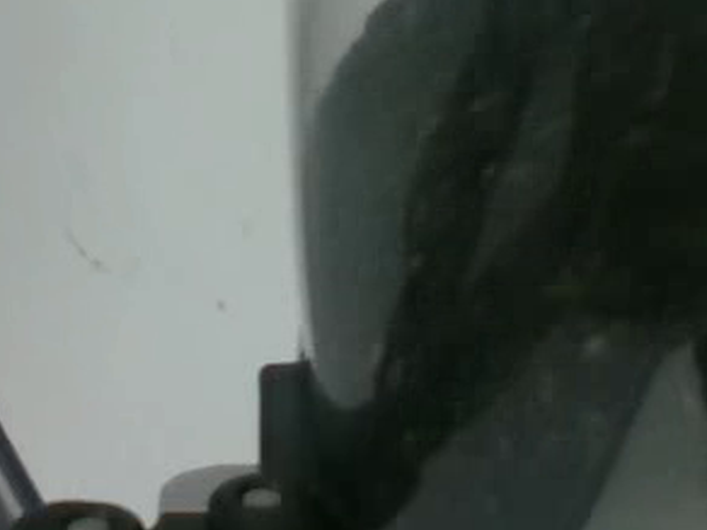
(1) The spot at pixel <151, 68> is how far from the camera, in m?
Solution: 0.538 m
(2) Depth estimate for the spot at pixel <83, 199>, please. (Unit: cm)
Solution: 57.9 cm
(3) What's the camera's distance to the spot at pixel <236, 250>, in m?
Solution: 0.499 m
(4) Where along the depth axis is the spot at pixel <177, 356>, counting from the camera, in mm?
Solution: 528 mm
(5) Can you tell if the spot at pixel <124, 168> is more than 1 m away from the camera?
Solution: No
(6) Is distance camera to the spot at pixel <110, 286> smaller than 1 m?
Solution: Yes
